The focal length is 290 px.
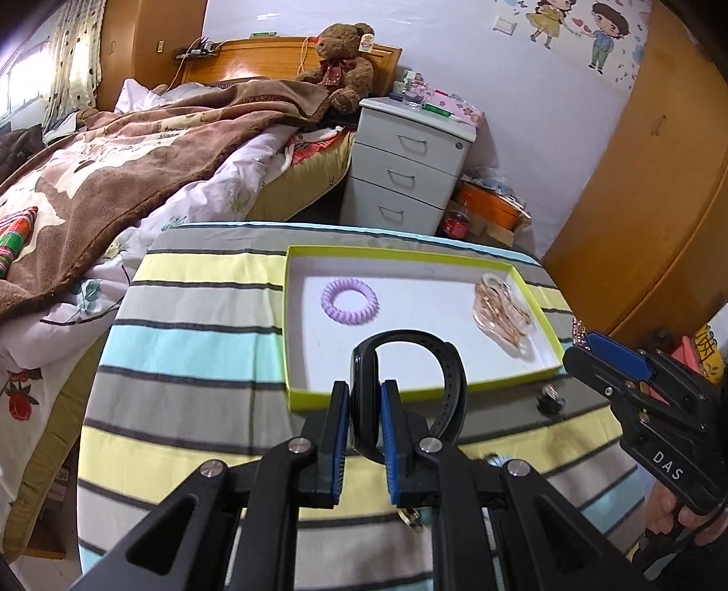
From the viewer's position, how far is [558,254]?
116.2cm

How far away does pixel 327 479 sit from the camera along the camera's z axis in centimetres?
6.5

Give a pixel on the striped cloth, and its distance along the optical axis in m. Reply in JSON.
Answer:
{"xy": [189, 330], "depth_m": 0.215}

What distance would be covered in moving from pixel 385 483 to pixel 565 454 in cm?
19.2

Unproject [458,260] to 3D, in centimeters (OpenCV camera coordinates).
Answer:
(10.8, -4.1, 32.0)

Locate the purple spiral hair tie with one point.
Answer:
[350,301]

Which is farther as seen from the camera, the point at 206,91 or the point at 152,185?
the point at 206,91

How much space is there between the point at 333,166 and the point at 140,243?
2.345 feet

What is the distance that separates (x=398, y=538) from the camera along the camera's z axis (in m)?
0.141

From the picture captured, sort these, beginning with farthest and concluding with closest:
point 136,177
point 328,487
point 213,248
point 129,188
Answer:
point 136,177, point 129,188, point 213,248, point 328,487

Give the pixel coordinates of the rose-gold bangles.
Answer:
(503, 308)

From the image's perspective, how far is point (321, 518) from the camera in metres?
0.143

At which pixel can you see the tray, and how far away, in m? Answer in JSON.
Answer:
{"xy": [415, 255], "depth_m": 0.303}

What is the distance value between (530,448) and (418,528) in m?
0.130

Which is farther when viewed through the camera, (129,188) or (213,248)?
(129,188)

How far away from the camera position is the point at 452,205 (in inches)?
44.24

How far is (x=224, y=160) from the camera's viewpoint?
55.7 cm

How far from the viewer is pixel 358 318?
25.8cm

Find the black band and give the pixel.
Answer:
(415, 381)

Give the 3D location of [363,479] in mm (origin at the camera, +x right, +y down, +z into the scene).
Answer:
(-1, 125, 168)

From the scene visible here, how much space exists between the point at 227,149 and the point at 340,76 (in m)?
0.624

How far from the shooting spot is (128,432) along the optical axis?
0.141m
